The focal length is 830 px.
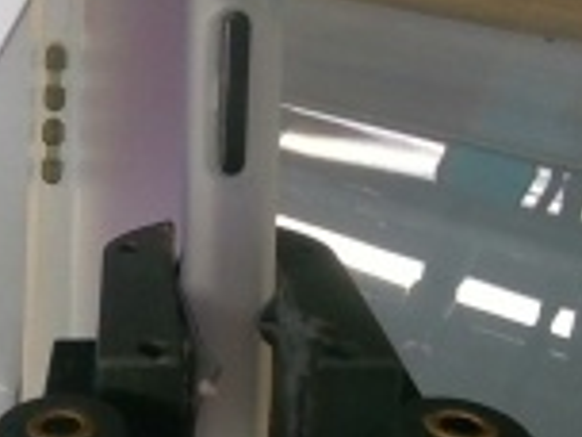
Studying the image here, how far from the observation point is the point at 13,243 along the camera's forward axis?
272 millimetres

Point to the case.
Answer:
(201,82)

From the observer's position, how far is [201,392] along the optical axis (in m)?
0.087

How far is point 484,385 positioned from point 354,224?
7.1cm

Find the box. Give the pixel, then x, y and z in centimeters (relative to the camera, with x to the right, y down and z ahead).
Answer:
(560, 369), at (8.2, 4.8, 27.8)

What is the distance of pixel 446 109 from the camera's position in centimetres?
32.3

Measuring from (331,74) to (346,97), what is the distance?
0.041ft

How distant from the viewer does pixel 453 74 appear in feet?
1.076

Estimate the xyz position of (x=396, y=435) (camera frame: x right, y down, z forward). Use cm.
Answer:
(0.9, 1.9, 7.5)

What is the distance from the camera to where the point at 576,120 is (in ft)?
1.022

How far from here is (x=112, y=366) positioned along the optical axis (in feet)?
0.250

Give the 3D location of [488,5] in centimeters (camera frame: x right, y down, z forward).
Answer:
(7.2, -8.0, 33.7)

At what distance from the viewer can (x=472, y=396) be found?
28.0 cm

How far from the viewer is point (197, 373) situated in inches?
3.44

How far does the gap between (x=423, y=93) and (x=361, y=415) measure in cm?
26.0

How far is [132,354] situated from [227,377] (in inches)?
0.56
